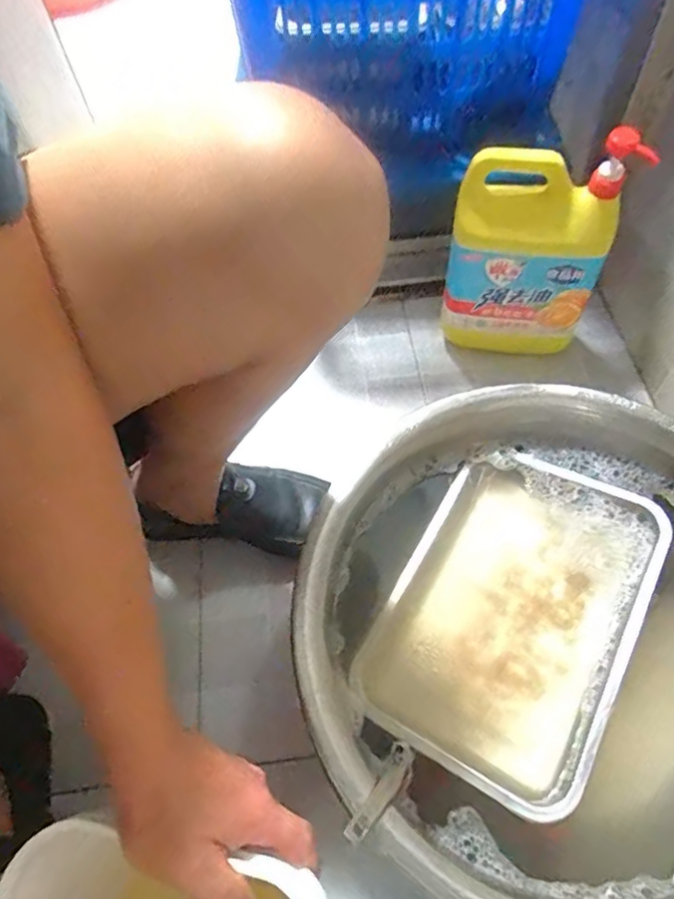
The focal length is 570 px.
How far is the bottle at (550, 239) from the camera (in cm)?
69.5
